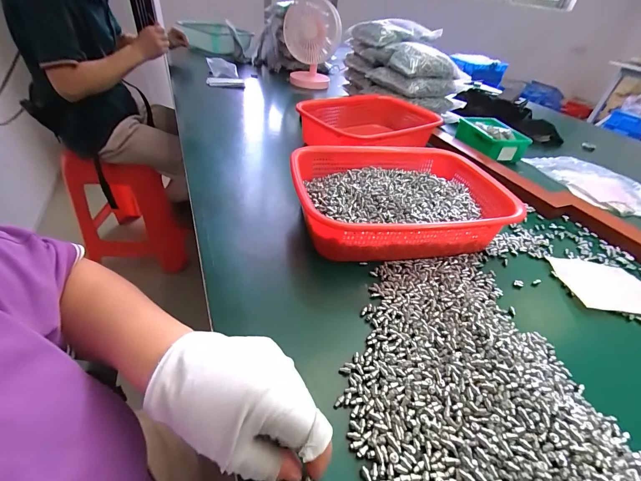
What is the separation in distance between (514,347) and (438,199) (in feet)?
0.712

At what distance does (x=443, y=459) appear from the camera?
0.714ft

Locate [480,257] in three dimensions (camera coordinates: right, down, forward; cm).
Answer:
(21.4, 2.3, 40.5)

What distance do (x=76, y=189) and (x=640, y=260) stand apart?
4.720ft

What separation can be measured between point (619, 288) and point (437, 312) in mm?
261

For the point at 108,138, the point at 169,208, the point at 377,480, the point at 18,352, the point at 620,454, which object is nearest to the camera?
the point at 18,352

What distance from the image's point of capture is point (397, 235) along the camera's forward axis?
34.2cm

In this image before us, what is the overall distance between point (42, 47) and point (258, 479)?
1007 mm

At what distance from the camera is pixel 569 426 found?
0.755 feet

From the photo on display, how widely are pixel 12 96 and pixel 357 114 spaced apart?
1.017m

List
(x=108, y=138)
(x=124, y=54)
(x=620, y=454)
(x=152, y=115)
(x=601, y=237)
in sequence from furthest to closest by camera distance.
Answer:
(x=152, y=115), (x=108, y=138), (x=124, y=54), (x=601, y=237), (x=620, y=454)

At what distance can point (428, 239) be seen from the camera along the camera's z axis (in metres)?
0.357

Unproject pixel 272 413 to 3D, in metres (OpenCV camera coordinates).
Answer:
(-0.029, 0.103, 0.180)

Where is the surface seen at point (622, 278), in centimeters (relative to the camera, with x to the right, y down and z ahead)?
(40.2, 5.1, 40.2)

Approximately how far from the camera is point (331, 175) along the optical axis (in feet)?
1.507

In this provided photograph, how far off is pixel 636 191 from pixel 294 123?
93.7 cm

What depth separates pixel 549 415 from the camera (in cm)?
23.5

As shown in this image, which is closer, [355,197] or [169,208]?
[355,197]

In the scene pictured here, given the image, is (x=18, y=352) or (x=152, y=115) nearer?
(x=18, y=352)

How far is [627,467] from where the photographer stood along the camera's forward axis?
8.67 inches

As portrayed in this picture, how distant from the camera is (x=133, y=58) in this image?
845mm

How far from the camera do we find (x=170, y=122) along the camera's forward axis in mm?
1121
